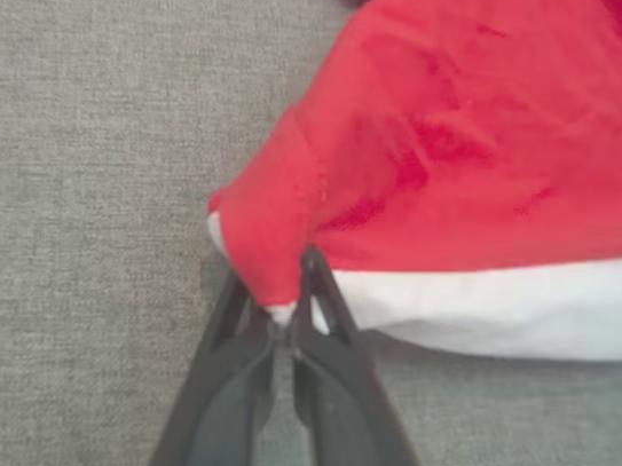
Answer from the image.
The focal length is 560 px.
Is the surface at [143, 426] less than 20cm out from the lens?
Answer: yes
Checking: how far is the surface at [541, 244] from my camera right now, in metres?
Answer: 0.138m
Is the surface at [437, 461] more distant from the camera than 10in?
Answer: no
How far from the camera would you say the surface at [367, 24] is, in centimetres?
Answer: 12.5cm
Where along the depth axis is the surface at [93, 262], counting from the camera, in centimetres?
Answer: 12.9cm
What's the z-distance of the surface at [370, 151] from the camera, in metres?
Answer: 0.121m
